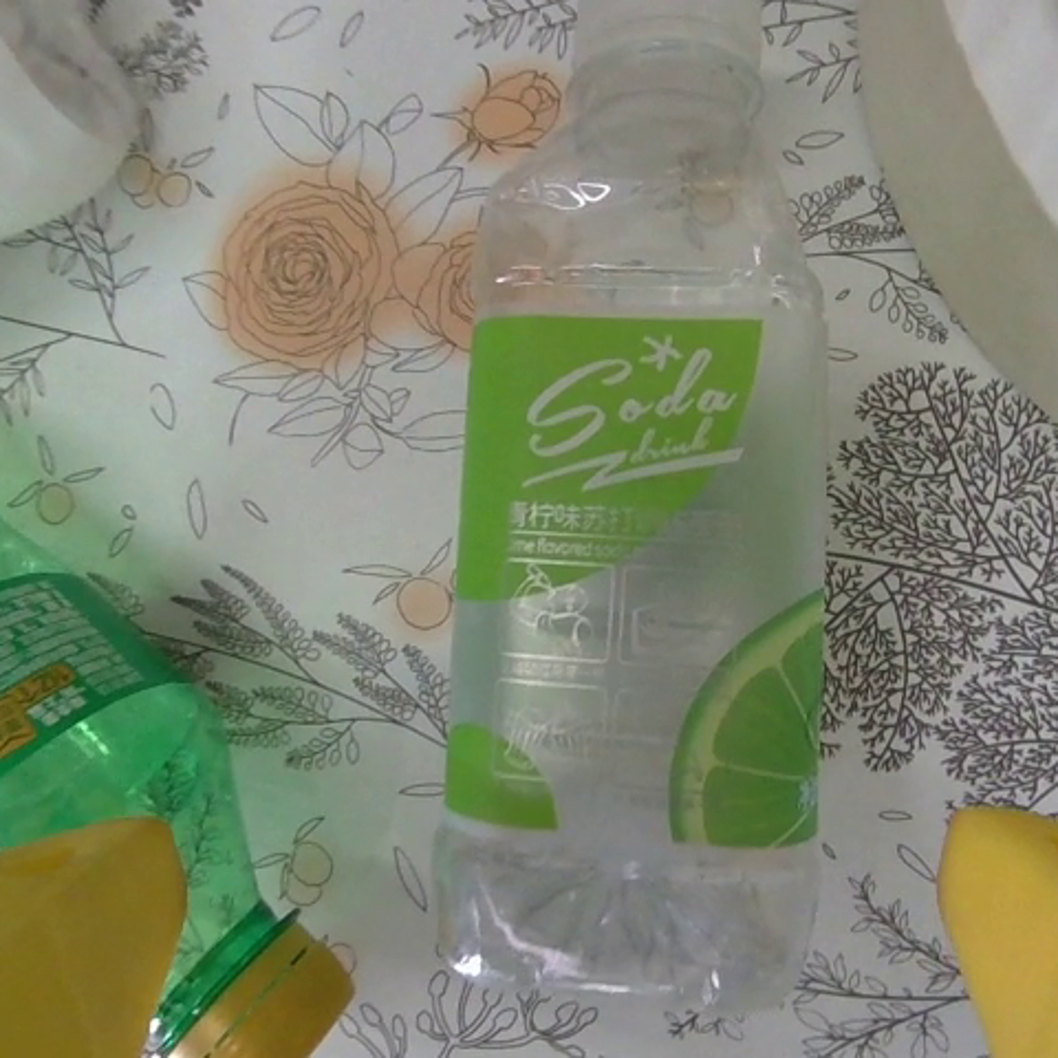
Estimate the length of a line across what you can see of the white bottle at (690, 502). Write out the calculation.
Real size ≈ 5.0 cm
Endpoints: (463, 497), (822, 506)
Size in the image = sqrt((822 - 463)^2 + (506 - 497)^2) = 359 px
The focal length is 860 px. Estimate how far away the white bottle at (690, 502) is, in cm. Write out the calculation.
Depth = focal length * real size / size in the image = 860 * 5.0 / 359 = 12.0 cm
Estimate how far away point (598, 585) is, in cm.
11.7
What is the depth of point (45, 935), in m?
0.070
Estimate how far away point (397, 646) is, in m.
0.181
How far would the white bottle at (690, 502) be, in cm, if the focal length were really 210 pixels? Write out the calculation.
Depth = focal length * real size / size in the image = 210 * 5.0 / 359 = 2.9 cm
